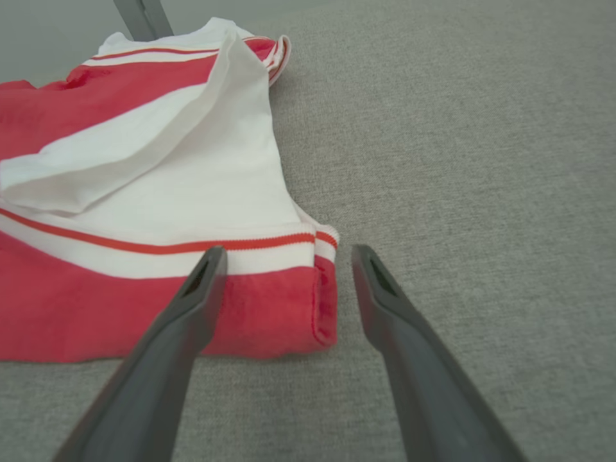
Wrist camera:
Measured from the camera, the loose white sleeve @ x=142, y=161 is 13.3 centimetres away.
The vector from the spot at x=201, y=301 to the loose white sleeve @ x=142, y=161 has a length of 8.5 centimetres.
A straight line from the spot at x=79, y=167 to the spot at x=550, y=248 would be 19.2 centimetres long.
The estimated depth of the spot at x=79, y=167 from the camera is 12.3 centimetres.
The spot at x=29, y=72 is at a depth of 55.8 centimetres.
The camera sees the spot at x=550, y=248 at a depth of 12.9 centimetres.
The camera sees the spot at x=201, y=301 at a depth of 8.1 centimetres.
